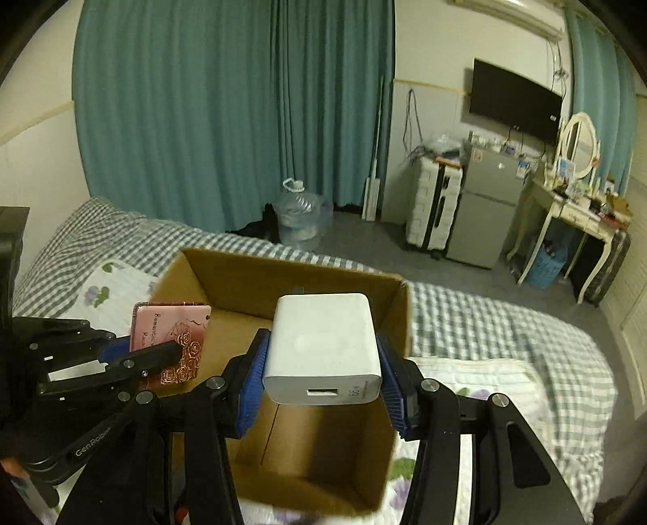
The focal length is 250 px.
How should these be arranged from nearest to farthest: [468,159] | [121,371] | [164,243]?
[121,371] → [164,243] → [468,159]

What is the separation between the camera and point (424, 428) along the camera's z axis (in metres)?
0.061

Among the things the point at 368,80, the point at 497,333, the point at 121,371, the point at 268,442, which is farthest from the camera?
the point at 368,80

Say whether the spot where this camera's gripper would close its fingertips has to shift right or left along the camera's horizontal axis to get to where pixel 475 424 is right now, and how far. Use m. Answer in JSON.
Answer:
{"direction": "right", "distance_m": 0.048}

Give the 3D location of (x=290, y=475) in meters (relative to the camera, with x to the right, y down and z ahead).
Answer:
(-0.032, 0.196, 0.177)

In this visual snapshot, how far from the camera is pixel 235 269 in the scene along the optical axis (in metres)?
0.225

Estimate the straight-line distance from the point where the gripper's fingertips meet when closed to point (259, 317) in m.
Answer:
0.173

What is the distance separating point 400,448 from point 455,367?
111 mm

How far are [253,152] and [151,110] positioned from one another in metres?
0.832

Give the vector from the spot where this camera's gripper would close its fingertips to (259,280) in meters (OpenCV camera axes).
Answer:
(-0.062, -0.027, 0.099)

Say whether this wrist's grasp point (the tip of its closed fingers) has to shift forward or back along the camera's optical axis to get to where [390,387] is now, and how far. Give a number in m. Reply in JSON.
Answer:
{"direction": "back", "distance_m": 0.049}

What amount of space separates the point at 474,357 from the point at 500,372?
43 mm

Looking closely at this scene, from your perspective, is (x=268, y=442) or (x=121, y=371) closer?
(x=121, y=371)

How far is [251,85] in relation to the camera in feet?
4.085

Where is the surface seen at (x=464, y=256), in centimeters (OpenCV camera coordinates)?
(89.9, -8.8, 142.8)

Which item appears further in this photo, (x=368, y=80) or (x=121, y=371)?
(x=368, y=80)

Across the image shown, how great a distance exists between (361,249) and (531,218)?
1270mm

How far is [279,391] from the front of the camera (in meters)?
0.093

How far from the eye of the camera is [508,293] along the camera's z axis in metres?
1.238

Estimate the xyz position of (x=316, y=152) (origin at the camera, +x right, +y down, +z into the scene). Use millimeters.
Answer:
(-65, -923, 1788)

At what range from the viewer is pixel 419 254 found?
5.098 ft

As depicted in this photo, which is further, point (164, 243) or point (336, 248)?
point (336, 248)

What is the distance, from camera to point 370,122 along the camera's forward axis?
153.2 centimetres

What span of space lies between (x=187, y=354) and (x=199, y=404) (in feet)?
0.399

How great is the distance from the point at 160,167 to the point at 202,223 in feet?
1.444

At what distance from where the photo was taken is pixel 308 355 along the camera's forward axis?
9.4 cm

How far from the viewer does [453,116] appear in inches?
48.75
